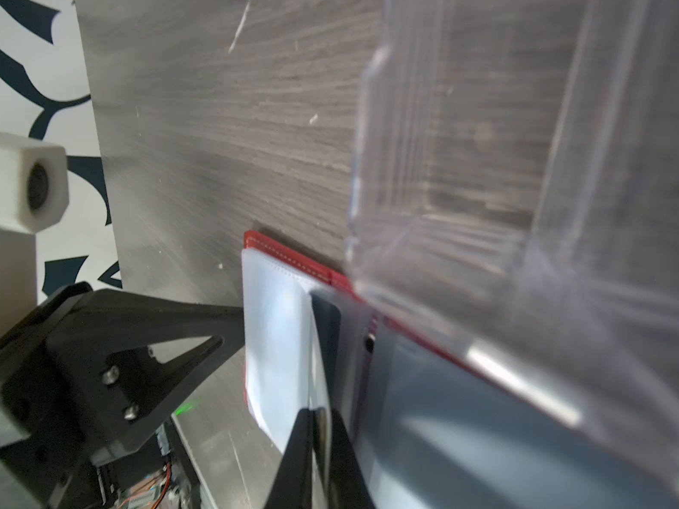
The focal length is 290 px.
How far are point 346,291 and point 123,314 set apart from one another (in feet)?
0.34

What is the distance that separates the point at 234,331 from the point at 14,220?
0.09 meters

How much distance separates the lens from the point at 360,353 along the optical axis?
0.10 metres

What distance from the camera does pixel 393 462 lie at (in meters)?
0.10

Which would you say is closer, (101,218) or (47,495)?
(47,495)

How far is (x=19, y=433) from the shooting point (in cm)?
9.2

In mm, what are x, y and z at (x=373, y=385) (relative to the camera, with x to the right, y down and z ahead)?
(11, 42, 99)

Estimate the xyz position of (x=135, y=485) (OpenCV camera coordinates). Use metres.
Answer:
(-0.248, 0.263, 0.333)

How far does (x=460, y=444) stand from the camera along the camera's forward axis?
8.0 cm

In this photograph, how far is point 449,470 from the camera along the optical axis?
0.08m

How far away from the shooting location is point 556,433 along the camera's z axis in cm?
6.4

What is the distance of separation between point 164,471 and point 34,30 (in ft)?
1.97

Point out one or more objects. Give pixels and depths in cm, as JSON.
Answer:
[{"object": "box", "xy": [551, 176], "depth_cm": 5.8}, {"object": "card", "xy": [326, 327], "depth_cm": 11.1}]

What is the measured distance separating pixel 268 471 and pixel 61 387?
12.5cm

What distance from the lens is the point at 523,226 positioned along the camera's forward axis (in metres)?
0.06

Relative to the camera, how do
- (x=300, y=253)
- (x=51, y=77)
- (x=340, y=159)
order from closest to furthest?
(x=340, y=159) < (x=300, y=253) < (x=51, y=77)

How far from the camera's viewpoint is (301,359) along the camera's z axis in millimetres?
123

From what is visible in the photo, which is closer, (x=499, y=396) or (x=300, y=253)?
(x=499, y=396)
